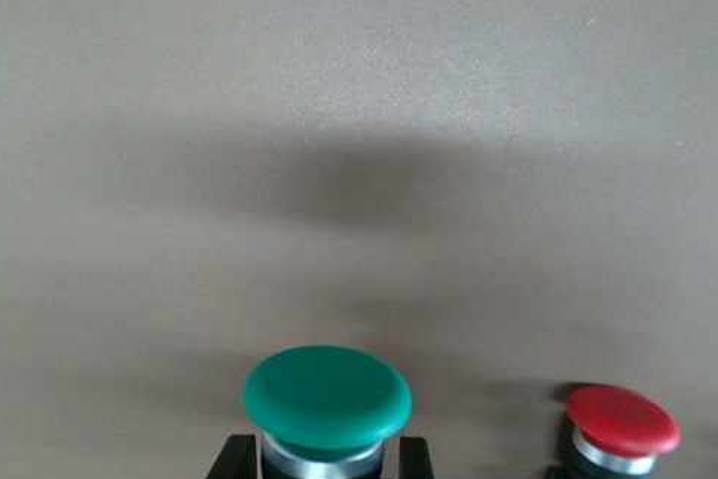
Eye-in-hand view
Query: Depth to the green-capped button at pixel (323, 397), please. Report lengths in centimeters.
Result: ~12.9 centimetres
Query: need width of the green-capped button at pixel (323, 397)
Report lengths in centimeters.
Result: ~3.8 centimetres
Query: Find the depth of the red-capped button at pixel (617, 420). Report lengths in centimeters.
Result: ~20.3 centimetres
